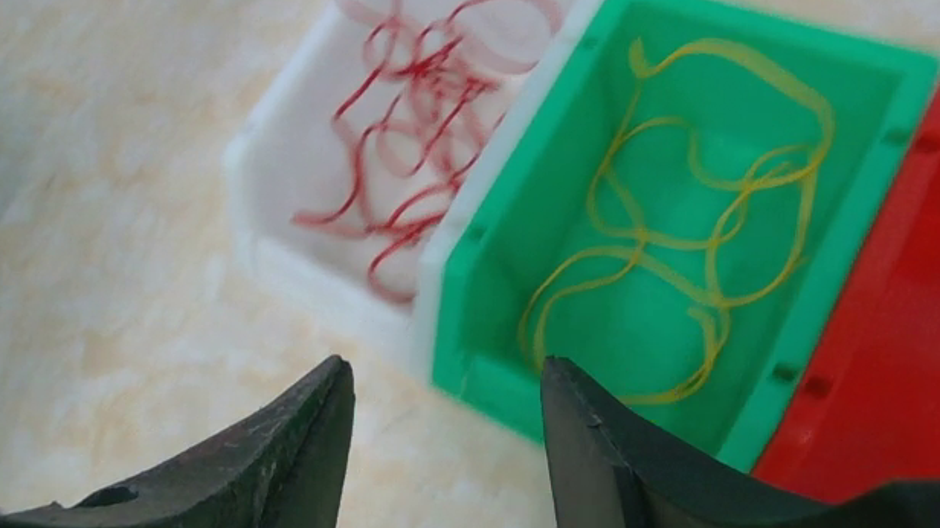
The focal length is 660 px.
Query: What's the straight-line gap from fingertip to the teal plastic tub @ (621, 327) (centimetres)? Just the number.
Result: 16.0
